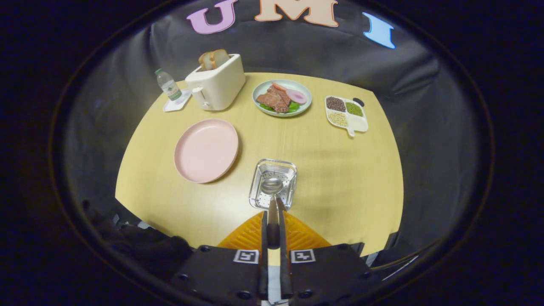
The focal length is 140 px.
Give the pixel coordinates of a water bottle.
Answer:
[168, 85]

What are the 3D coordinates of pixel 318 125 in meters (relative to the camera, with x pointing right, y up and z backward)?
(0.135, 0.120, -0.415)

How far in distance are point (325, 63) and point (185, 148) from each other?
700 millimetres

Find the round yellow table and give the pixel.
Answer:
(340,170)

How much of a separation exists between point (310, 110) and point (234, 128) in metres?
0.26

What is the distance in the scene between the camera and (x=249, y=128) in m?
0.41

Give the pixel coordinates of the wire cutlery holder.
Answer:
(260, 170)

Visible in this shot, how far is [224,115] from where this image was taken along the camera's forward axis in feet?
1.41

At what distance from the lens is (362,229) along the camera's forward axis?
28.7cm

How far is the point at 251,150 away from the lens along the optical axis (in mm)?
380

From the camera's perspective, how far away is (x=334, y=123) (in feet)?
1.29

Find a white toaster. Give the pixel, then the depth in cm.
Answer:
(217, 83), 31.9 cm

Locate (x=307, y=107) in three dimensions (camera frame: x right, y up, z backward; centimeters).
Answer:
(10.1, 18.6, -40.9)

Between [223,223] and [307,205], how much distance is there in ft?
0.71

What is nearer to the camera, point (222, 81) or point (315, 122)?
point (222, 81)

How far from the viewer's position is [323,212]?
12.27 inches

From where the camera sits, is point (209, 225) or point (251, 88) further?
point (251, 88)

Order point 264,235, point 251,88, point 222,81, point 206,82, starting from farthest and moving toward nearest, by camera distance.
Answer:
point 251,88 → point 222,81 → point 206,82 → point 264,235

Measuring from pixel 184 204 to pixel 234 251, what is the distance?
0.34m

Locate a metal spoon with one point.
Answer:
(272,186)

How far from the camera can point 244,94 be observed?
475 millimetres

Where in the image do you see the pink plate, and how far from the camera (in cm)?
(206, 150), 37.2 cm

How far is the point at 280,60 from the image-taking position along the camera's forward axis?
1.655 feet
